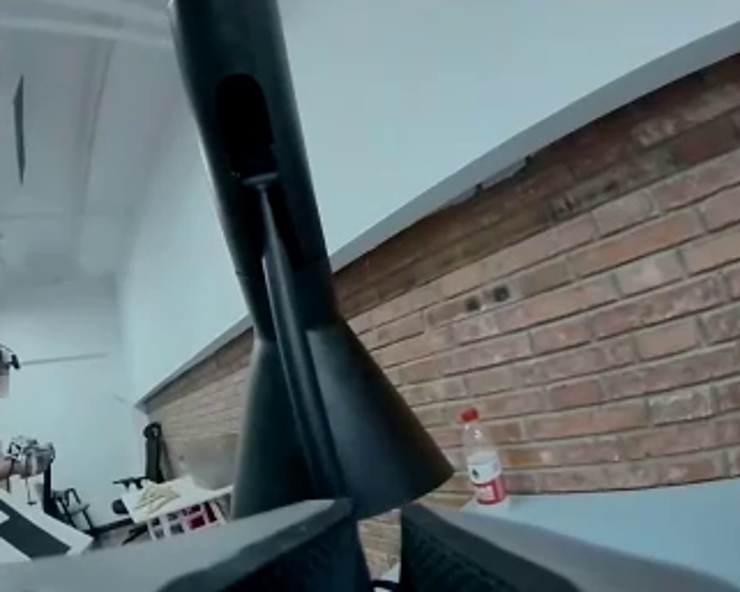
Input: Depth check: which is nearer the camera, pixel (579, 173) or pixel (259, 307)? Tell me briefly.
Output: Pixel (259, 307).
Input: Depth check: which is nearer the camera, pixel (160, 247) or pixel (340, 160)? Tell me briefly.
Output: Pixel (340, 160).
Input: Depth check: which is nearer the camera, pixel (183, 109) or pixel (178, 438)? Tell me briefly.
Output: Pixel (183, 109).
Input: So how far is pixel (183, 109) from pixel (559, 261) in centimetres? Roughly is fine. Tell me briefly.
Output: Straight line: 212 centimeters.
